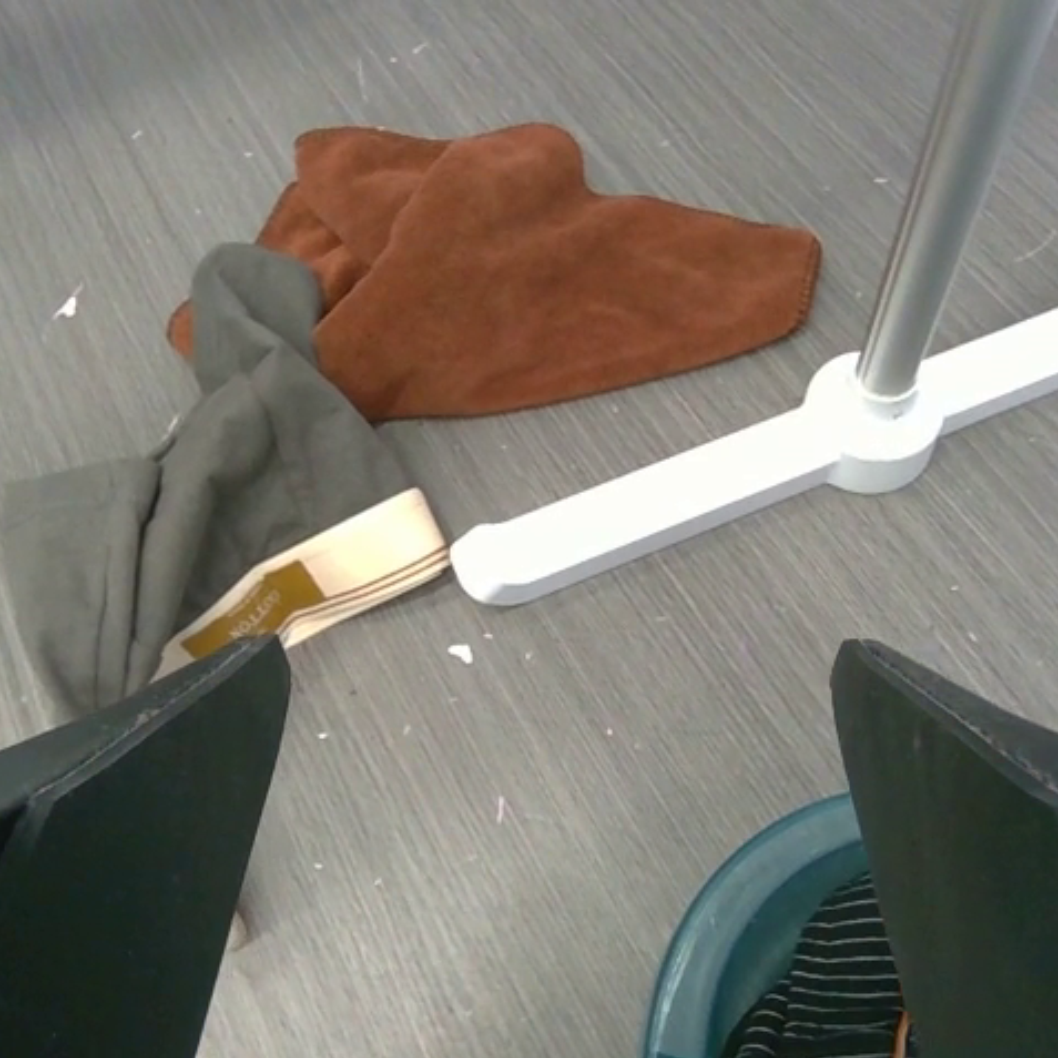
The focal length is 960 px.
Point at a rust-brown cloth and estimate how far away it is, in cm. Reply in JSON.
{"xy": [522, 289], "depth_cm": 42.8}
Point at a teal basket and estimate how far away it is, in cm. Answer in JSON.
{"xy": [737, 937], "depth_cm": 26.4}
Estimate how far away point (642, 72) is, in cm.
53.5
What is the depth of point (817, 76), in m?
0.526
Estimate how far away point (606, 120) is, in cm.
51.9
